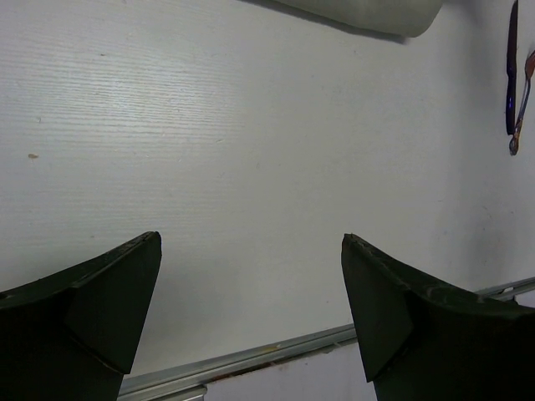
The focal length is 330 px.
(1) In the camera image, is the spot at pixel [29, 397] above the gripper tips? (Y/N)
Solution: N
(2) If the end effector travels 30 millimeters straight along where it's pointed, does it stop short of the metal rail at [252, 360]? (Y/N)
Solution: N
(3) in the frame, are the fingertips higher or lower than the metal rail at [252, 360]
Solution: higher
